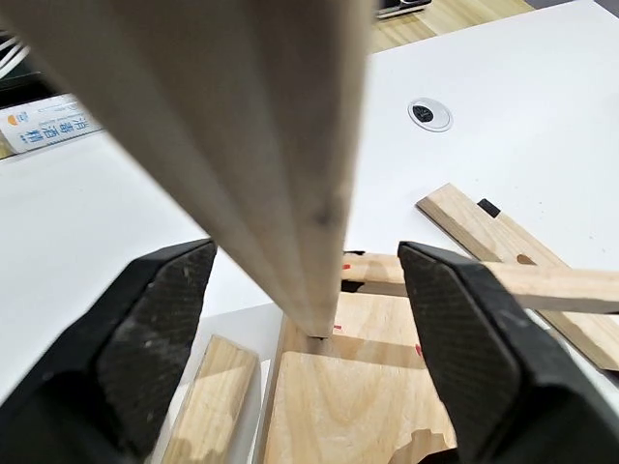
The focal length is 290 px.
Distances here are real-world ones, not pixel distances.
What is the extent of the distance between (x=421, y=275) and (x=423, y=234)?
0.727 feet

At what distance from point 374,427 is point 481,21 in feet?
2.10

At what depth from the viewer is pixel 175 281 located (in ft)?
0.24

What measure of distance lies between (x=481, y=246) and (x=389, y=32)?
1.191 ft

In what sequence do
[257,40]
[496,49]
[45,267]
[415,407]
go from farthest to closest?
[496,49] > [45,267] > [415,407] > [257,40]

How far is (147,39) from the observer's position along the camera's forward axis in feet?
0.12

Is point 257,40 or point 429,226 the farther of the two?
point 429,226

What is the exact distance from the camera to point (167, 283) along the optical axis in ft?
0.23

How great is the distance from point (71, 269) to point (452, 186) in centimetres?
35.0

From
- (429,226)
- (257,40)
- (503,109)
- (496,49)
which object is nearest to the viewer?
(257,40)

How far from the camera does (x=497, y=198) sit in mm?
324

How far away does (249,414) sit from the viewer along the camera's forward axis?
0.598 ft

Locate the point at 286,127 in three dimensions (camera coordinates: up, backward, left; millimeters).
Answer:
(18, -47, 3)

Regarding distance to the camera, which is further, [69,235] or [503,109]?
[503,109]

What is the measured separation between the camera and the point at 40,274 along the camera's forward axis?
217mm

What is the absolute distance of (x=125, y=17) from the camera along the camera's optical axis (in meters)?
0.04

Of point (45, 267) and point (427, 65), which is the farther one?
point (427, 65)

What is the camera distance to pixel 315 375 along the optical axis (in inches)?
7.70

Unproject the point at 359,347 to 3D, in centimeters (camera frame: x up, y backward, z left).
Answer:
(-7.6, -20.4, -3.6)

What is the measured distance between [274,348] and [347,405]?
6.3 centimetres

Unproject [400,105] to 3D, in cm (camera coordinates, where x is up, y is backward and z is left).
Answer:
(16.5, -36.4, -11.6)

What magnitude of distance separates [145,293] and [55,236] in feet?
0.77

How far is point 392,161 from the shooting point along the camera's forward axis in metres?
0.32
